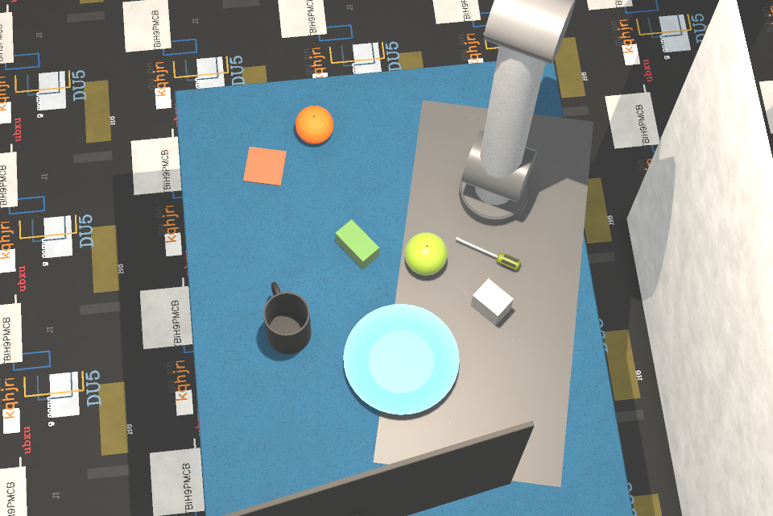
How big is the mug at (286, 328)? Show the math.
Actual size ~ 10.8 cm
Edge pixels: (284, 292), (289, 353)
Size in pixels = sqrt((289 - 284)**2 + (353 - 292)**2) = 61 px
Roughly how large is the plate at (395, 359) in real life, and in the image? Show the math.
Actual size ~ 19.8 cm
Edge pixels: (344, 359), (458, 359)
Size in pixels = 458 - 344 = 114 px
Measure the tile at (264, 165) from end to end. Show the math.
Actual size ~ 6.6 cm
Edge pixels: (247, 163), (283, 168)
Size in pixels = sqrt((283 - 247)**2 + (168 - 163)**2) = 36 px
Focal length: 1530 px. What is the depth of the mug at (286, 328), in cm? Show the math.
Distance = focal length * actual size / size in pixels = 1530 * 10.8 / 61 = 270.9 cm
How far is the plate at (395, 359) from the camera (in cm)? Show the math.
Distance = focal length * actual size / size in pixels = 1530 * 19.8 / 114 = 265.7 cm
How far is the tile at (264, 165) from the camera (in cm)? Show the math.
Distance = focal length * actual size / size in pixels = 1530 * 6.6 / 36 = 280.5 cm
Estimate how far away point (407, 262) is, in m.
2.69
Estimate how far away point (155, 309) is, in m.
3.62
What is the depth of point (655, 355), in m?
3.57
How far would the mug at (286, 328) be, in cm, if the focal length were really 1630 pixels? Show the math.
Distance = focal length * actual size / size in pixels = 1630 * 10.8 / 61 = 288.6 cm
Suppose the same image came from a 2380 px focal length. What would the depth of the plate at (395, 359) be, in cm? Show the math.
Distance = focal length * actual size / size in pixels = 2380 * 19.8 / 114 = 413.4 cm
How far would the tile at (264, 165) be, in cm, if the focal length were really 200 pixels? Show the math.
Distance = focal length * actual size / size in pixels = 200 * 6.6 / 36 = 36.7 cm
